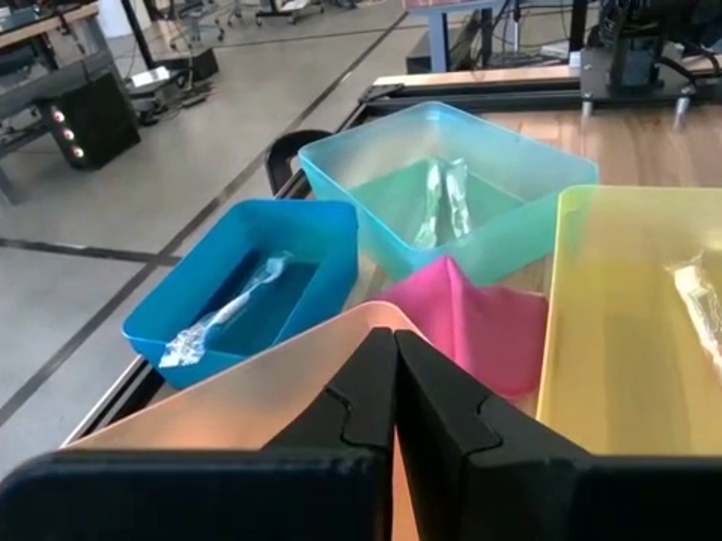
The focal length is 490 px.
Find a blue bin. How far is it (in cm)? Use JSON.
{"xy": [265, 227], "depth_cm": 54.7}
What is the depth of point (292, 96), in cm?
368.3
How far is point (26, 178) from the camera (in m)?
3.316
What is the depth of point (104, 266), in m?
2.218
